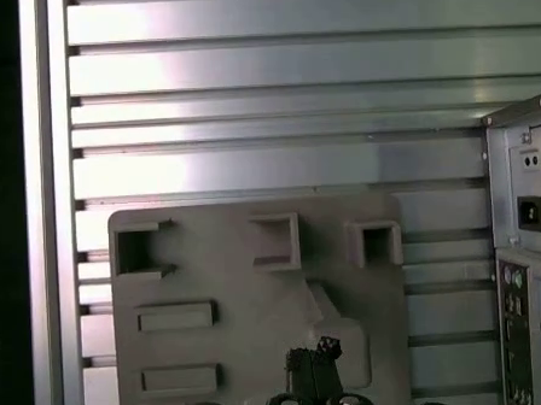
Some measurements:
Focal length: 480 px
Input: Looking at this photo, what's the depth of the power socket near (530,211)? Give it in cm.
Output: Approx. 32.8 centimeters.
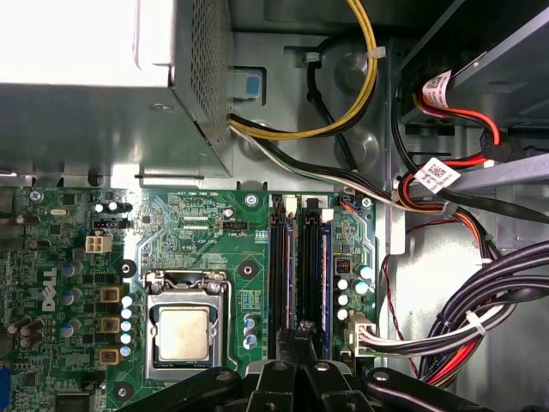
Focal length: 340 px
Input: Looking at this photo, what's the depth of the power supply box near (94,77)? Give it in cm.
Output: Approx. 7.2 centimeters.
